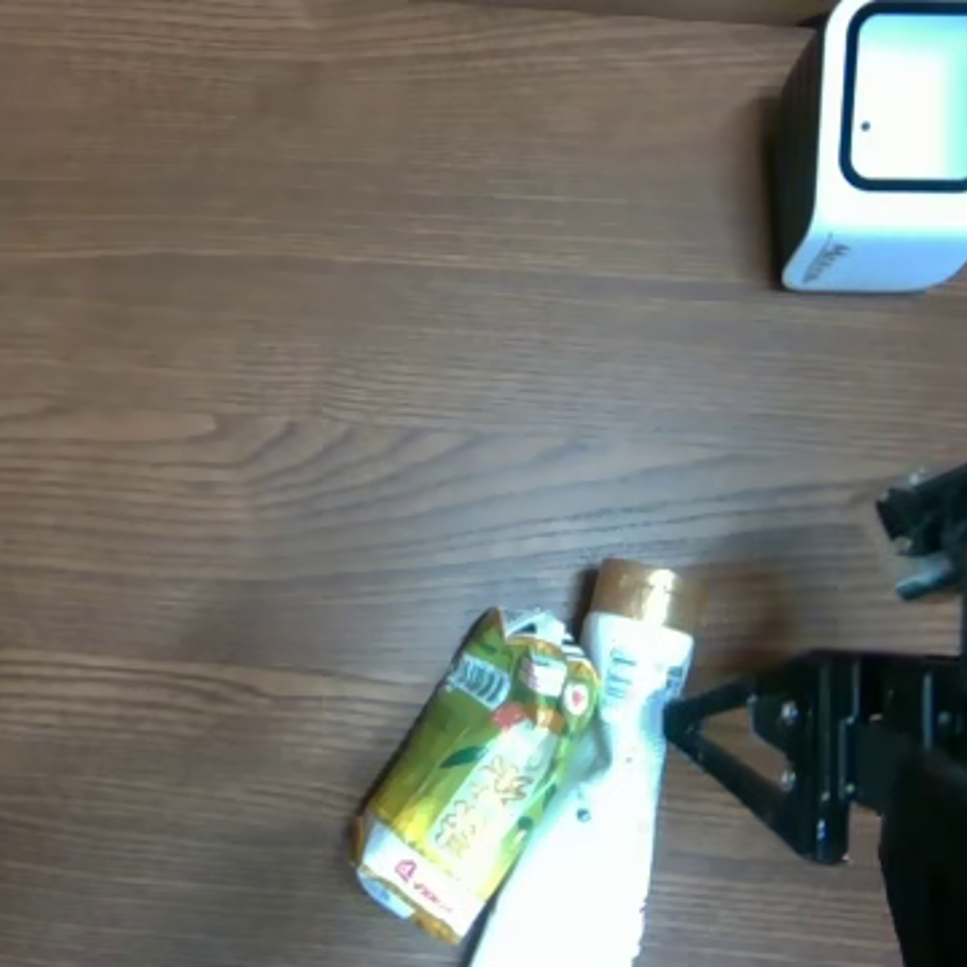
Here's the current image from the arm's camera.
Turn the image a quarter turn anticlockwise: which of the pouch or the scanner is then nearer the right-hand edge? the pouch
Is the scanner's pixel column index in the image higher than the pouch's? yes
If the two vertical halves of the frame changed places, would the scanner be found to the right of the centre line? no
